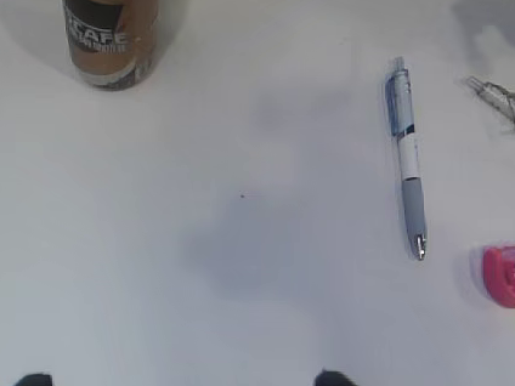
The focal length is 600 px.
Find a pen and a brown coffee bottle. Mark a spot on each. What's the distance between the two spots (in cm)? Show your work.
Pen: pixel (399, 86), depth ≈ 41.9 cm
Brown coffee bottle: pixel (111, 20), depth ≈ 33.6 cm
Offset in the image plane ≈ 19.3 cm
Depth offset = 41.9 − 33.6 = 8.3 cm
Distance = √(offset in the image plane² + depth offset²) = √(19.3² + 8.3²) = 21.0 cm
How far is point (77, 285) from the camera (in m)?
0.37
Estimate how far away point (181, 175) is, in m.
0.40
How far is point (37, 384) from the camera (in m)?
0.11
